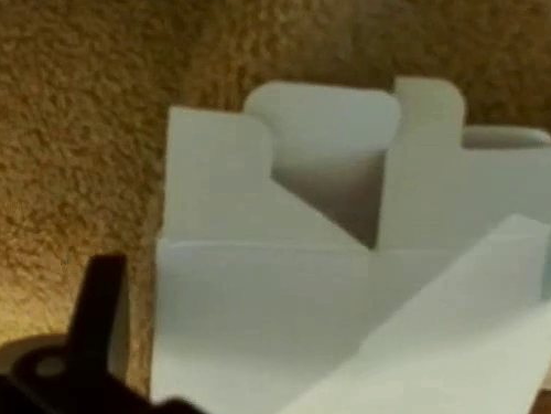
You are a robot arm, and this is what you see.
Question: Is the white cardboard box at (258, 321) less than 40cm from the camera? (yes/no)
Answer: yes

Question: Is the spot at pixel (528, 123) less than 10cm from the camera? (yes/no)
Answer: no

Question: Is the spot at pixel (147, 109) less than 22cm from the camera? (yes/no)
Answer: yes

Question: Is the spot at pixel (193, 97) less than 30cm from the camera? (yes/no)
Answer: yes

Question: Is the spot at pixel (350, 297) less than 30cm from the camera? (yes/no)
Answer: yes

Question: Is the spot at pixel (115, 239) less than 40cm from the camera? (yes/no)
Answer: yes

